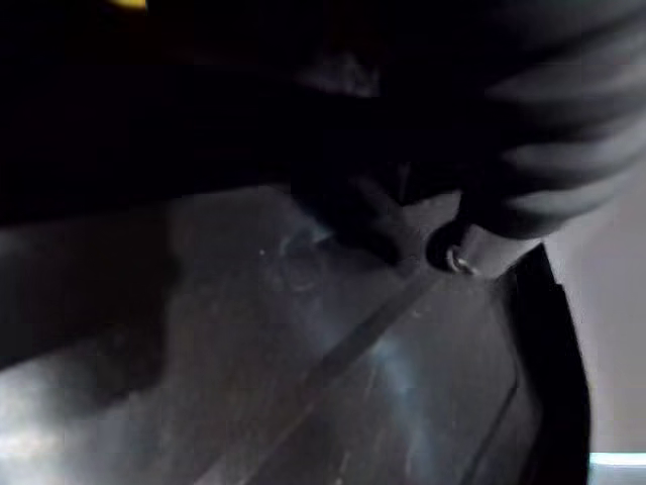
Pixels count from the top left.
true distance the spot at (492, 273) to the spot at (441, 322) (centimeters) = 5.6
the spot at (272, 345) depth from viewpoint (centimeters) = 7.5
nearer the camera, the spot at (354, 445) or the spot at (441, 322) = spot at (354, 445)
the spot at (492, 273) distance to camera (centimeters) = 8.2
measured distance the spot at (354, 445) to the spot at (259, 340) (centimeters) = 4.8
